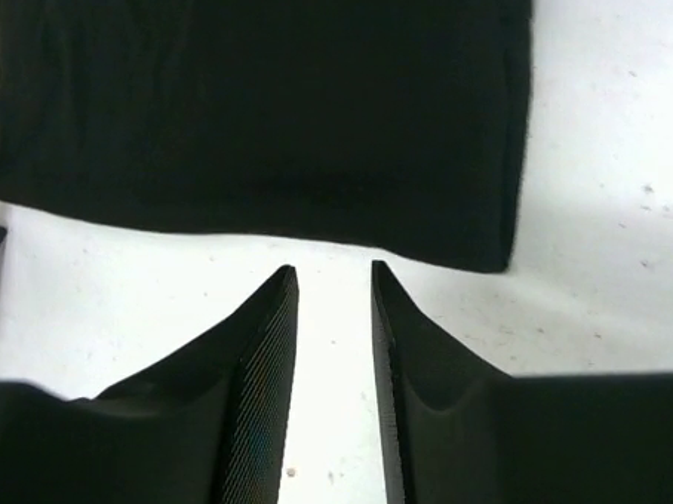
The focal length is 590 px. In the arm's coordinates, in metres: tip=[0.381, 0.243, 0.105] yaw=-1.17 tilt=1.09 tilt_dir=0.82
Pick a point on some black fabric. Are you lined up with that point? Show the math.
Black fabric: at (258, 36)
Where the gripper would land if it went straight down: (472, 265)
Offset right in the image ≈ -0.106 m
Offset up in the image ≈ 0.107 m
Image right, in the arm's axes = (cos(yaw), sin(yaw)) = (cos(-1.17), sin(-1.17)) = (0.390, -0.921)
Image up, in the arm's axes = (-sin(yaw), cos(yaw)) = (0.921, 0.390)
Move = offset right · image right + offset up · image up = -0.106 · (0.390, -0.921) + 0.107 · (0.921, 0.390) = (0.057, 0.139) m
Target = tip + move = (0.381, 0.243) + (0.057, 0.139) = (0.438, 0.382) m
Distance to move = √(0.057² + 0.139²) = 0.150 m
Lined up (within 0.02 m)? 0.150 ≥ 0.02, so no
